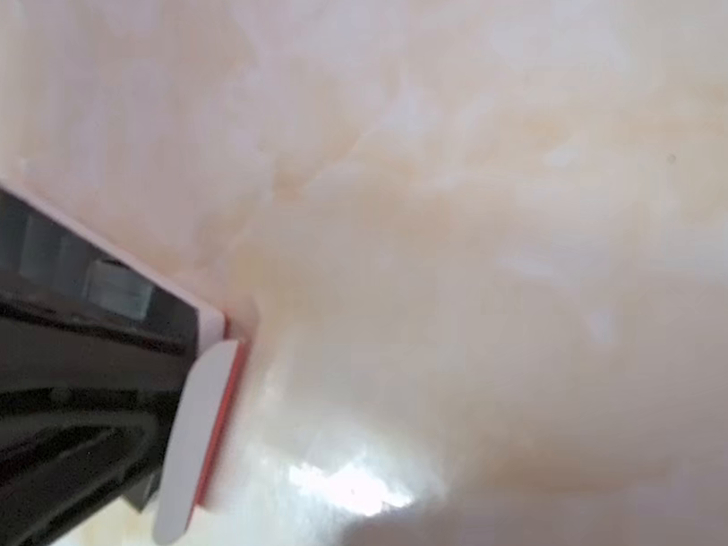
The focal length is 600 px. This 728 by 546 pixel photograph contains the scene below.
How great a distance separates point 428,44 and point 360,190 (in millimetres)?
23

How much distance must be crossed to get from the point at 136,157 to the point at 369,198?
56 mm

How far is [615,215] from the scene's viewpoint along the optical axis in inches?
3.13

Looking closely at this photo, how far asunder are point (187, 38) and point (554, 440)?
93 millimetres

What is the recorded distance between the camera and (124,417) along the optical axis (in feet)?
0.304

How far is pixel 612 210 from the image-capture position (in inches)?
3.13

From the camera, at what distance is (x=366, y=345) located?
0.318ft

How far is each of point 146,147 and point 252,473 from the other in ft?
0.212

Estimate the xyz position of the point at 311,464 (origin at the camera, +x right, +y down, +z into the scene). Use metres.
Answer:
(-0.009, 0.031, 0.102)

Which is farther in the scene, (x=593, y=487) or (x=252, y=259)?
(x=252, y=259)

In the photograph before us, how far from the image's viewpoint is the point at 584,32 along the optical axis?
0.081 meters

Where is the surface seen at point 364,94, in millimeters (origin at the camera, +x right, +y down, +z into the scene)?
(0, -26, 96)

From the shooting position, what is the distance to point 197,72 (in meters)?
0.113

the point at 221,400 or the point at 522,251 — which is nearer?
the point at 522,251

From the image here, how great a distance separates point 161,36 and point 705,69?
9.4cm

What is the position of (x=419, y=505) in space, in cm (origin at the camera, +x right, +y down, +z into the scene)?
(0.8, 3.4, 9.3)

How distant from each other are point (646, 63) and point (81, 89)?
11.2cm

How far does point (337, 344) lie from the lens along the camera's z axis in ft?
0.327

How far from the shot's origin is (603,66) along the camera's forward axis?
8.0 centimetres

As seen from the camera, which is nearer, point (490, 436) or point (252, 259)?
point (490, 436)

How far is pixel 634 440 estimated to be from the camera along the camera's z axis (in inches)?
3.11
